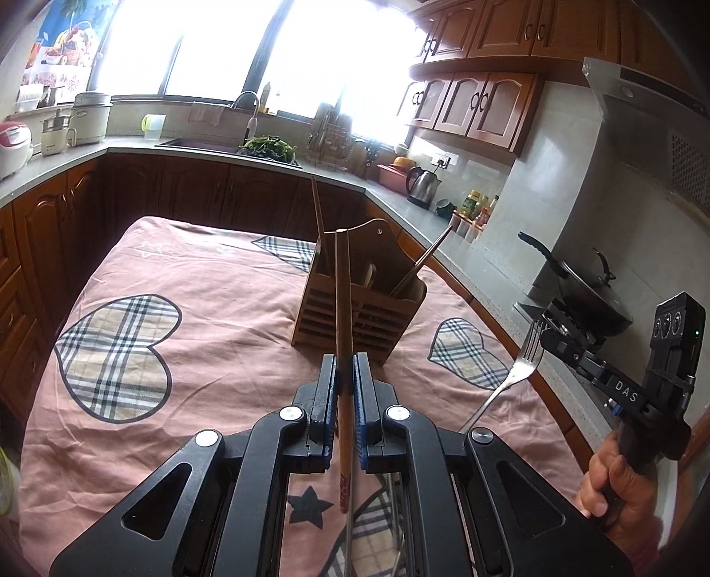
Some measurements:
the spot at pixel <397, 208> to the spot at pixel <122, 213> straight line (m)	1.43
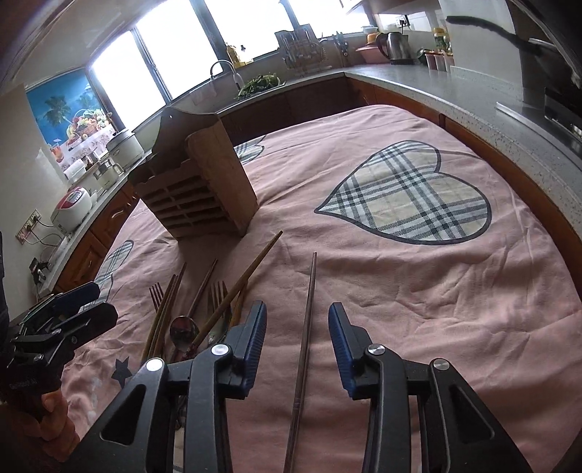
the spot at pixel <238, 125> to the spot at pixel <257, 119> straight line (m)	0.12
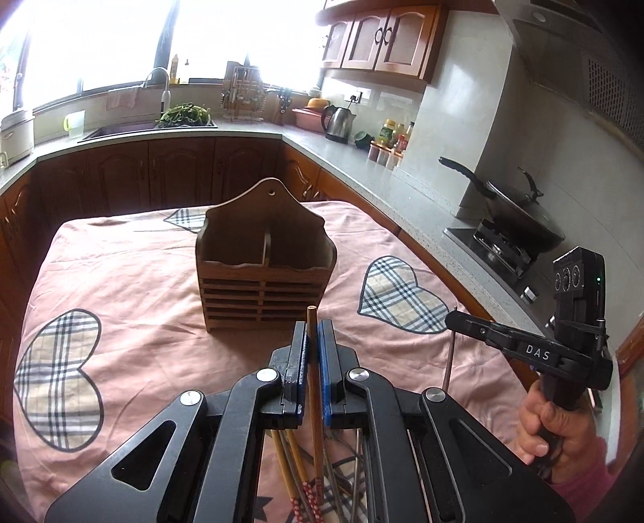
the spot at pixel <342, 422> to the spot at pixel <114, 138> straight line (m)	1.36
